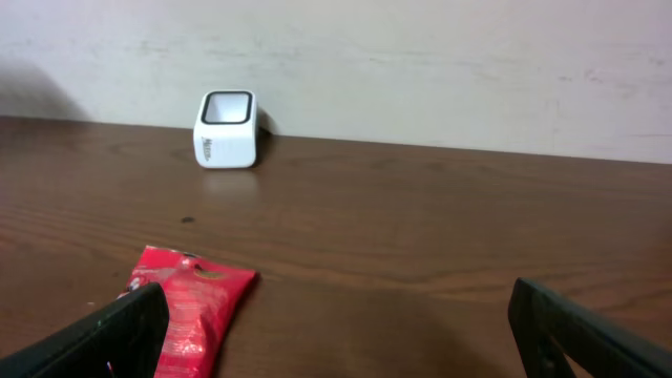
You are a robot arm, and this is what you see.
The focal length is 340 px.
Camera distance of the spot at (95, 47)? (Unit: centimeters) 58.6 cm.
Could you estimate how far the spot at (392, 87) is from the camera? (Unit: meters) It's roughly 0.555 m from the lens.
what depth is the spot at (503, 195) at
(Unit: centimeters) The camera is 45.9 cm from the spot at (503, 195).
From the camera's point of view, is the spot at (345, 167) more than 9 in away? yep
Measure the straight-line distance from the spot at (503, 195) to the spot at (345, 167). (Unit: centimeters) ~22.3 cm
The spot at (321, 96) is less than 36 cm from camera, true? nope
